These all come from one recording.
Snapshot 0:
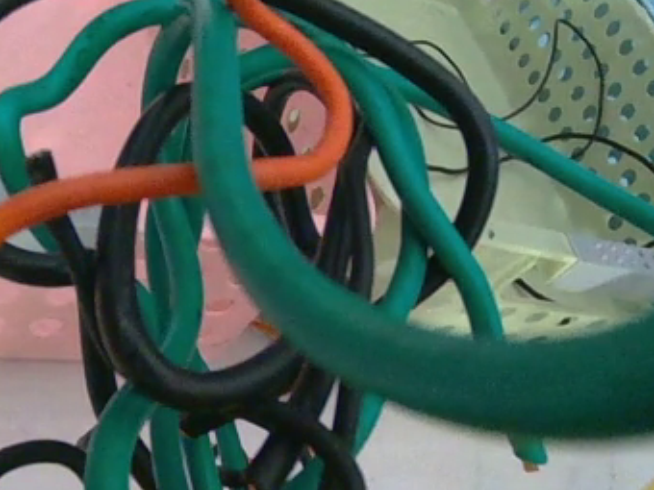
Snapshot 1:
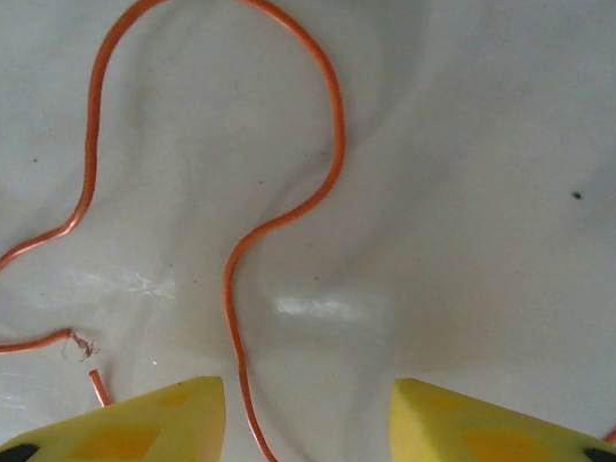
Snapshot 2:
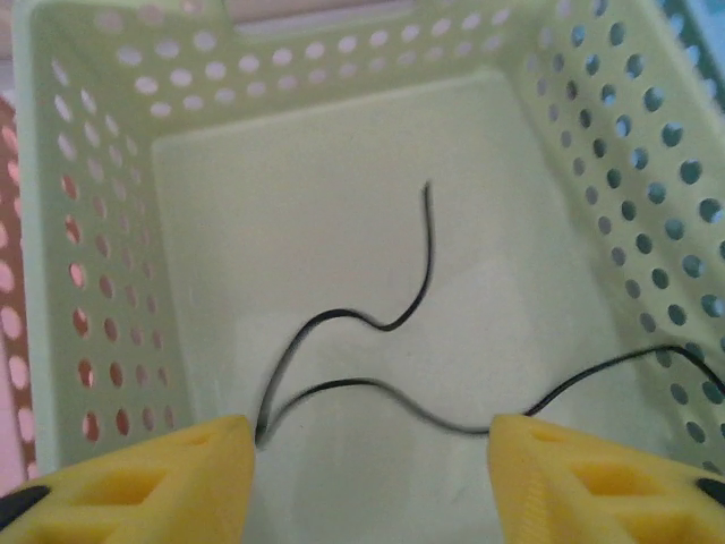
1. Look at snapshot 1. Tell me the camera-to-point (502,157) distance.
7.9 centimeters
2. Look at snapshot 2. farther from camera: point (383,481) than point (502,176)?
No
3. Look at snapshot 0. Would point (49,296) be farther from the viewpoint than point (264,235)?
Yes
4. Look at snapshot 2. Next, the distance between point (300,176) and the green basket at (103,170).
8.4 centimeters
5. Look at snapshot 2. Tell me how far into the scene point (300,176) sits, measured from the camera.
21.4 centimeters
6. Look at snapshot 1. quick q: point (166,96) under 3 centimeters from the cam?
No
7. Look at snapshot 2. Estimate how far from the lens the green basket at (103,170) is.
16.0 centimeters
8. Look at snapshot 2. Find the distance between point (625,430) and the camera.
18.8 centimeters
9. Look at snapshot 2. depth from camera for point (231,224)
20.5 centimeters
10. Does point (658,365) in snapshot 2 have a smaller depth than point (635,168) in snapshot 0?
Yes
